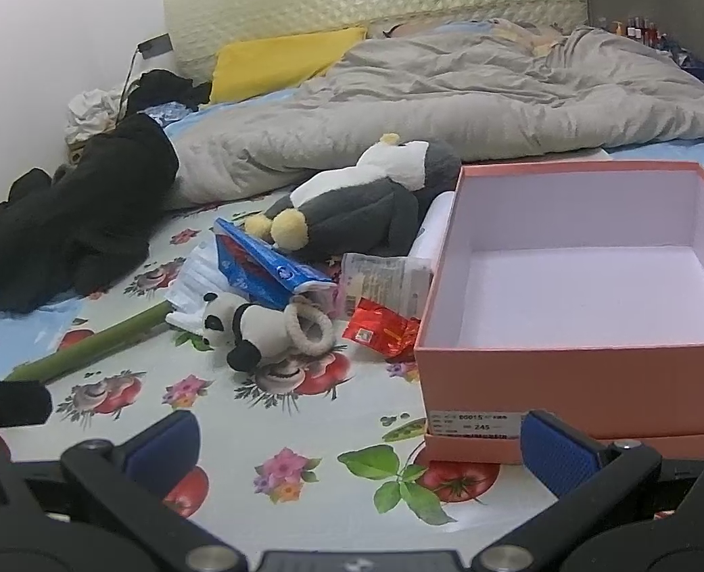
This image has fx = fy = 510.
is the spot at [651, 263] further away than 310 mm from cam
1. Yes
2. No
1. Yes
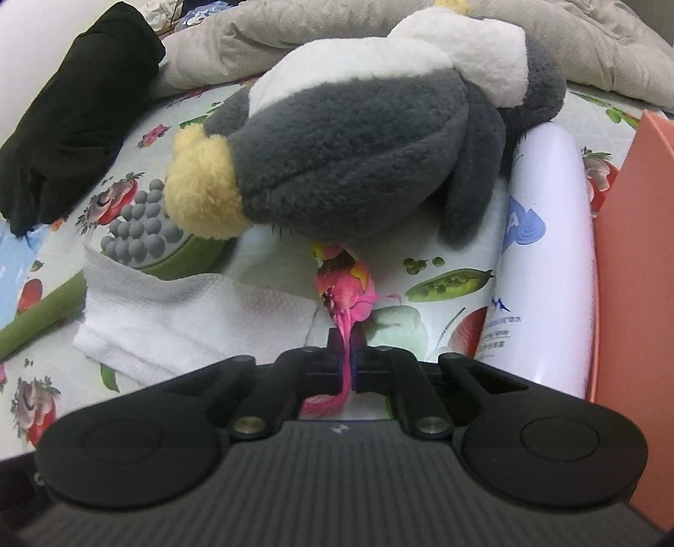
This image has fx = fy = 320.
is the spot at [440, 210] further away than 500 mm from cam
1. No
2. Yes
1. No
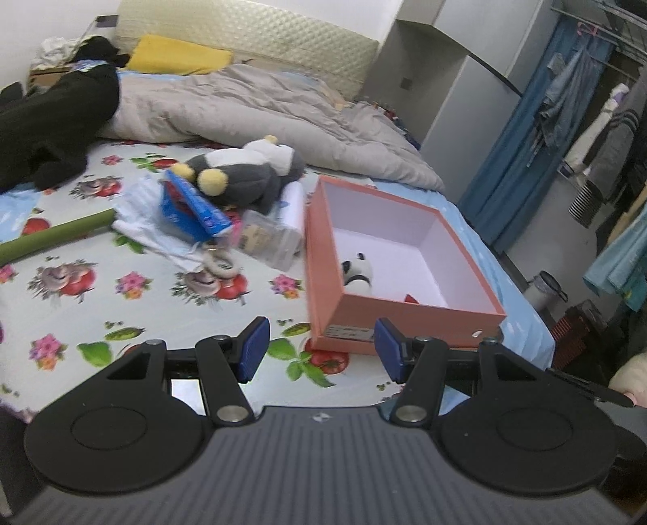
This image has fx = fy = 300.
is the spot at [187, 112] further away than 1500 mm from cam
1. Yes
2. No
2. No
